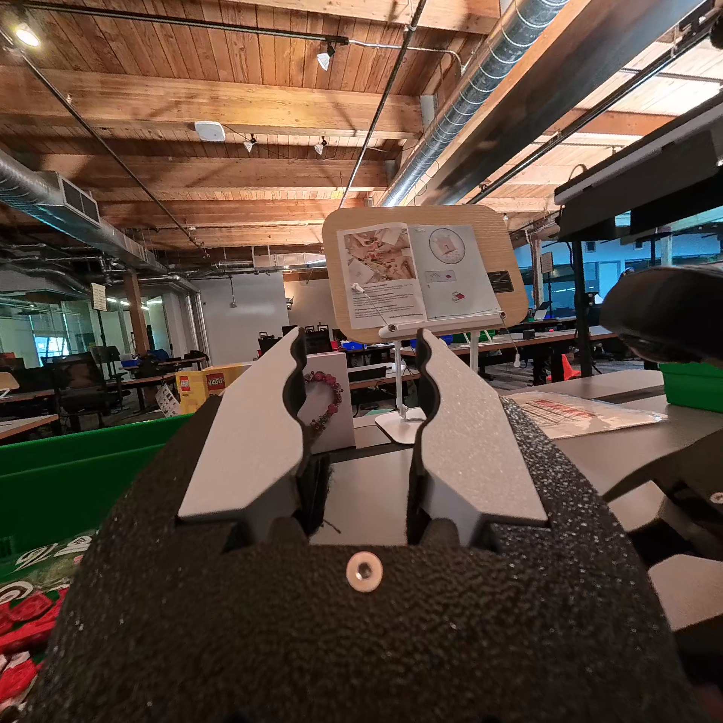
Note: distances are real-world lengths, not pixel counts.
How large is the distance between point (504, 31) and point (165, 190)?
3.94 metres

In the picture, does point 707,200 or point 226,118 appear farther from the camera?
point 226,118

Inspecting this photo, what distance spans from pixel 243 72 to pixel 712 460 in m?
3.96

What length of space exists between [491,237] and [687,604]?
0.53 meters

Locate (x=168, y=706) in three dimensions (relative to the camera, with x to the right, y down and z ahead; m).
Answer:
(-0.024, 0.042, 0.037)

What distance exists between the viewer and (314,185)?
429.7 cm

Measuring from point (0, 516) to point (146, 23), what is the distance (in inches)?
141.84

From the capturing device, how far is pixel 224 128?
9.840ft

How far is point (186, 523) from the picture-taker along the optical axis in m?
0.06

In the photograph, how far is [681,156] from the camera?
45.0 centimetres

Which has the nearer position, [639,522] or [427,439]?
[427,439]

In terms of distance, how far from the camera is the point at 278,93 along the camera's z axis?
2.97 metres

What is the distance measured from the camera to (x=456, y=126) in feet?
8.67

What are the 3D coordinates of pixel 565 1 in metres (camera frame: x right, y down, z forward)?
(1.116, -1.967, 1.657)

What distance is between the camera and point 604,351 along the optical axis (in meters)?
4.80

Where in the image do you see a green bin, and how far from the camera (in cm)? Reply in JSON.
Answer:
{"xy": [70, 465], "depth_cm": 27.5}

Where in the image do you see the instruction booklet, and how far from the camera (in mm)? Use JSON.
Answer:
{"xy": [414, 272], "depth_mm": 489}

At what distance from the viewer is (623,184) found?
52.4cm

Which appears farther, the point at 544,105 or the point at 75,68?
the point at 75,68

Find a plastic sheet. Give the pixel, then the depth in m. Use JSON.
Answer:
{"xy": [579, 414], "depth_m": 0.466}
